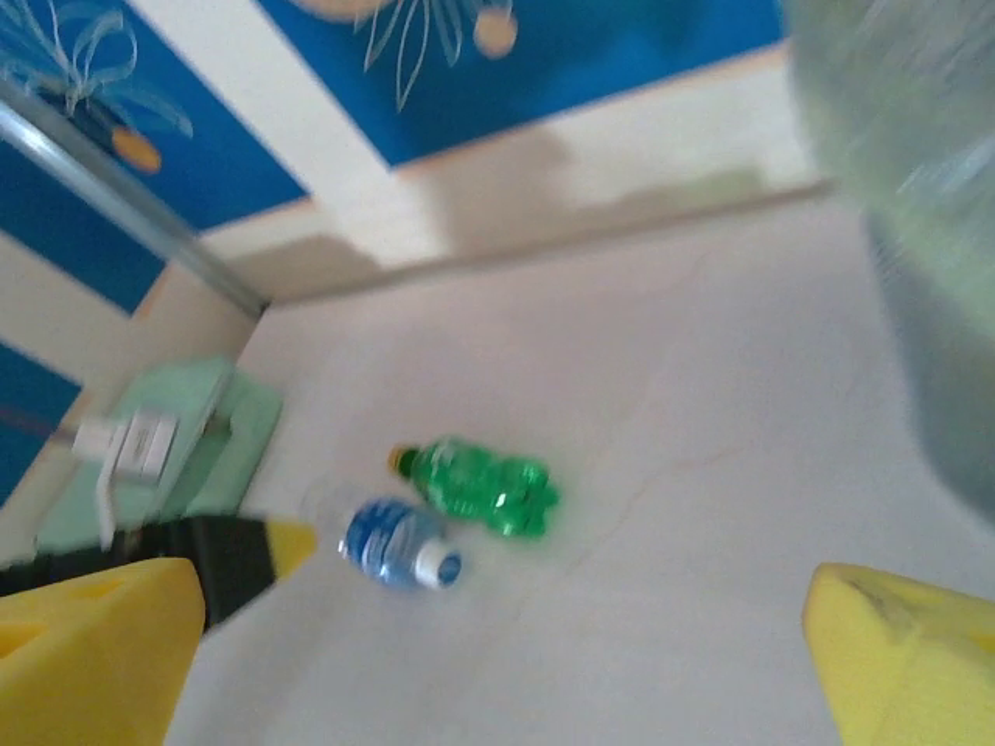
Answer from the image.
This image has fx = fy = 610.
(1) Which one is physically more compact, the blue-topped white cap at (x=437, y=563) or the green bottle?
1) the blue-topped white cap
2) the green bottle
Solution: 1) the blue-topped white cap
(2) Hey, the place where the green bottle at (x=471, y=482) is: how would the blue-topped white cap at (x=437, y=563) have to move to get there, in the camera's left/right, up/down and forward/back?
1) 2 cm right / 6 cm up / 1 cm forward
2) 2 cm right / 6 cm down / 1 cm forward
3) 2 cm left / 6 cm down / 1 cm forward
4) 2 cm left / 6 cm up / 1 cm forward
Solution: 1) 2 cm right / 6 cm up / 1 cm forward
